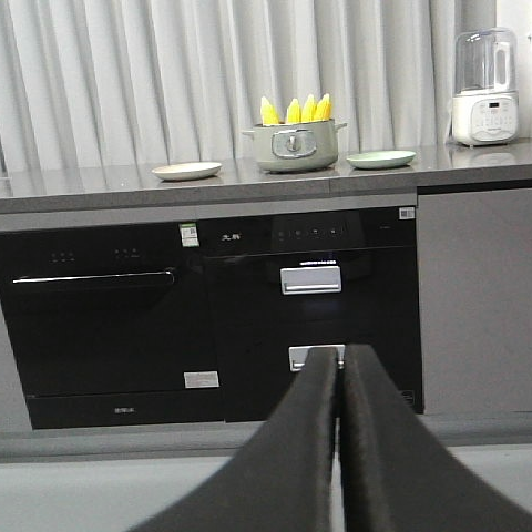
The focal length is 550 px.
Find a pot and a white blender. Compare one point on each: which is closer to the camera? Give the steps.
Pot: at (286, 146), depth ≈ 148.0 cm
White blender: at (486, 100), depth ≈ 174.9 cm
Comparison: 148.0 < 174.9
Closer: pot
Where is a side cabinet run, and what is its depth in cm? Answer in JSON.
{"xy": [508, 255], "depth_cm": 146.2}
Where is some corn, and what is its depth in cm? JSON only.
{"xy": [293, 111], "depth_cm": 165.8}
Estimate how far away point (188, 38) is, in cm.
196.0
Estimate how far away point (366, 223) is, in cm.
145.5
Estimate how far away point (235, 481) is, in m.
0.07
